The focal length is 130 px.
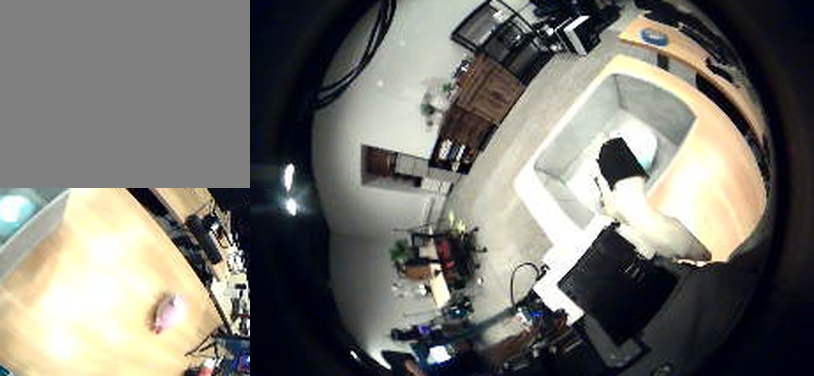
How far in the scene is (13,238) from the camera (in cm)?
16.4

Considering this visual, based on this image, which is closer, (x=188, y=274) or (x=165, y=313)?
(x=165, y=313)

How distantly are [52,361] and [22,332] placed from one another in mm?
124

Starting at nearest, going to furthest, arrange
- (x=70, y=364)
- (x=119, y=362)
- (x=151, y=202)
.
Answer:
(x=70, y=364) → (x=119, y=362) → (x=151, y=202)

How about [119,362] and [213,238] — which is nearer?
[119,362]

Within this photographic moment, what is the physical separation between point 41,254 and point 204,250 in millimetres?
674

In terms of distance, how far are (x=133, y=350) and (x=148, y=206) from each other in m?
0.869

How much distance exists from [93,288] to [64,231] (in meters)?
0.191

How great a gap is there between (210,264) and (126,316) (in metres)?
0.511

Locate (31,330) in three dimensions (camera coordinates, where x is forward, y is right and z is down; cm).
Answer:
(31.8, -25.3, 15.1)

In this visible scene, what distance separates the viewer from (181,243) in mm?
1106

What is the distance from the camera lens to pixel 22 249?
0.777 ft

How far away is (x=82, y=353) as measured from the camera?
1.294 ft

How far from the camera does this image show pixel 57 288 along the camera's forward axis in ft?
1.147

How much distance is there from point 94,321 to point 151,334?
0.242 metres

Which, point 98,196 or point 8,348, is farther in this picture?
point 98,196

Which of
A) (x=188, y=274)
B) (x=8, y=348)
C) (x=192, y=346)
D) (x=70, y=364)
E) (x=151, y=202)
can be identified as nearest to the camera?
(x=8, y=348)

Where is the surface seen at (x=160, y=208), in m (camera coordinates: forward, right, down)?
(0.852, 0.271, -0.515)

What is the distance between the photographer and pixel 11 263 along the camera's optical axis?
244 mm

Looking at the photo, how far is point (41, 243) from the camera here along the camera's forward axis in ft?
1.042

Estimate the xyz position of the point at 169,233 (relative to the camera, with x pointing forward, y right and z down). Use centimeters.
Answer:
(152.3, 55.7, -57.1)

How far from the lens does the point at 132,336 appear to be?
0.481 meters

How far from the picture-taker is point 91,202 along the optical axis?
0.379m
